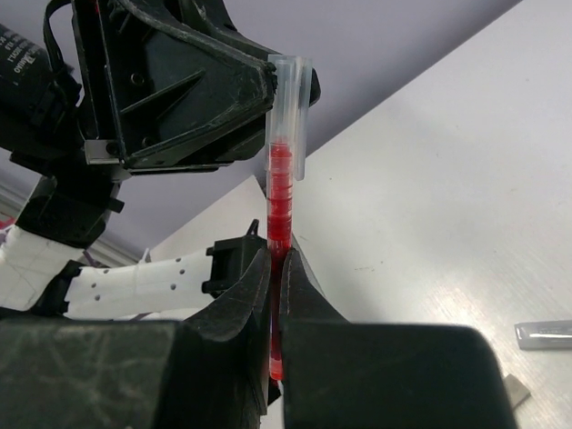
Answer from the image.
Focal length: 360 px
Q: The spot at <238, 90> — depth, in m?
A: 0.124 m
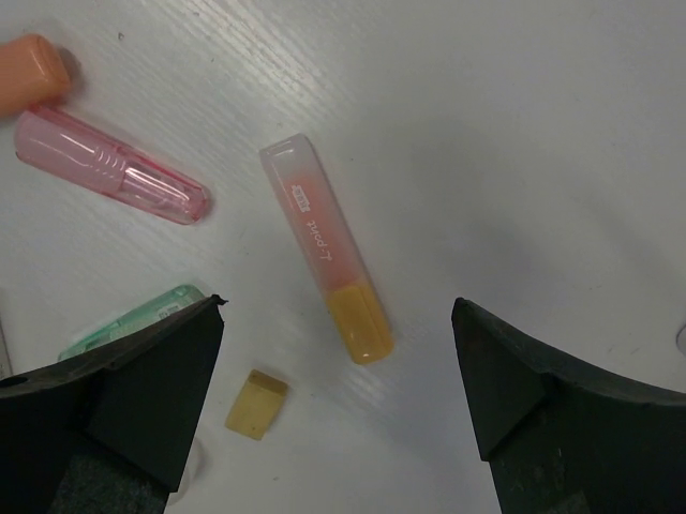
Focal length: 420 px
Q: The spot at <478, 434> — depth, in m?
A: 0.118 m
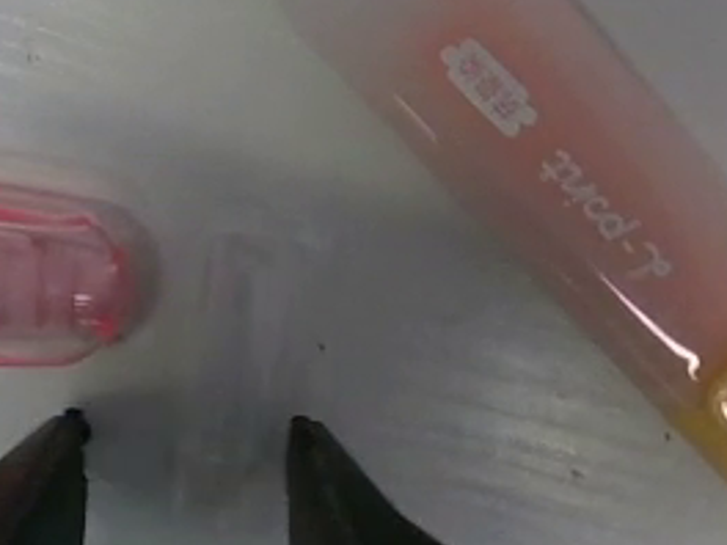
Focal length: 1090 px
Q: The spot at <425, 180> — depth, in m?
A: 0.138 m
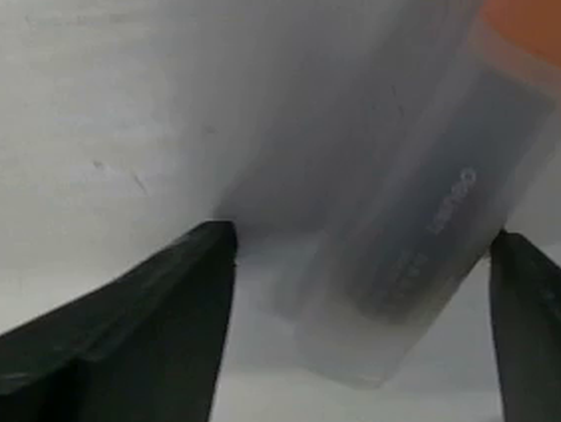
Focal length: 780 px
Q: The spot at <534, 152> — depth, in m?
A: 0.130 m
